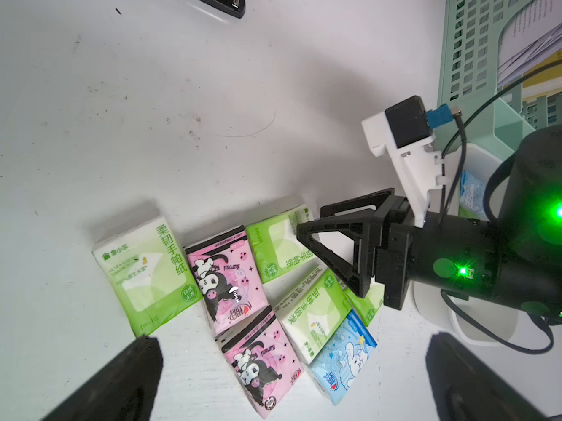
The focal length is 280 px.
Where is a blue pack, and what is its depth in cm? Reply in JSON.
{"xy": [347, 351], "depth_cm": 29.5}
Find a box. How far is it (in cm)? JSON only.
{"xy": [313, 309], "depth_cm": 28.1}
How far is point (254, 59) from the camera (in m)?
0.318
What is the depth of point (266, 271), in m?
0.265
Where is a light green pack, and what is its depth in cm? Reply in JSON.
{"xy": [142, 261], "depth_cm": 21.5}
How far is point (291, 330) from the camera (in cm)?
26.8
